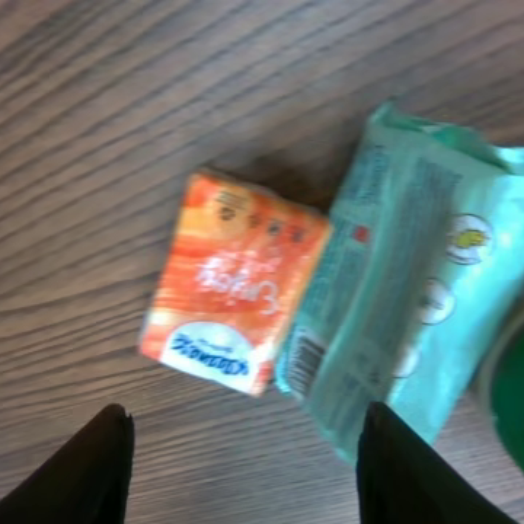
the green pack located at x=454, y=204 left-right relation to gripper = right
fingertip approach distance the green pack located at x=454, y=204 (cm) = 4.6
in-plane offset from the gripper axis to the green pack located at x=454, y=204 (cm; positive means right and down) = (5.7, -3.2)
